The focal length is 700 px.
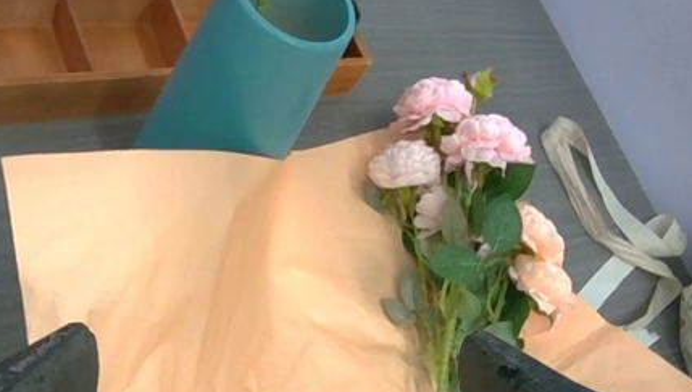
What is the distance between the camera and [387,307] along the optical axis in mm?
569

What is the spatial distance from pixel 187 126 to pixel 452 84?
290 mm

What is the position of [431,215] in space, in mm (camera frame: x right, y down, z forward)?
(71, 18, 604)

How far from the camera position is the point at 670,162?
0.857 metres

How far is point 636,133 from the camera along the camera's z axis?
2.907 feet

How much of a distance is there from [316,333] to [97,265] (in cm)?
24.1

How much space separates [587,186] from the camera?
0.801m

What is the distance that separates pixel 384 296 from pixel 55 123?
0.954ft

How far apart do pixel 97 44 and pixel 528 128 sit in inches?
18.49

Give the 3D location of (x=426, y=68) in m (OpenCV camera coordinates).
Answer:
(0.083, -0.132, 0.760)

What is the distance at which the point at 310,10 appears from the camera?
1.320ft

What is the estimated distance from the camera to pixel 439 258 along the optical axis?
534mm

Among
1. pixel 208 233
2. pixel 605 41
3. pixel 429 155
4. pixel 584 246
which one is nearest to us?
pixel 208 233

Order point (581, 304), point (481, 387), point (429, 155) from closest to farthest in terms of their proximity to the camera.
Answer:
point (481, 387) < point (429, 155) < point (581, 304)

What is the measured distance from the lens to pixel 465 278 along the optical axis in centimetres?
53.7

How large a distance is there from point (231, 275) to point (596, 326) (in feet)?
1.245

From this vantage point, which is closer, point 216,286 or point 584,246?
point 216,286

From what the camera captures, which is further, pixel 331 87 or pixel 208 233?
pixel 331 87

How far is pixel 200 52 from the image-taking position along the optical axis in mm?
383

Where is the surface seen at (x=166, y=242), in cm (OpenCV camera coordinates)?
(-9.0, 2.4, 34.1)

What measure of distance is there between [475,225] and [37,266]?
0.361 metres

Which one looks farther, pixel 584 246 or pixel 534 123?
pixel 534 123

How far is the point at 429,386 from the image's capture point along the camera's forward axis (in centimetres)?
55.3
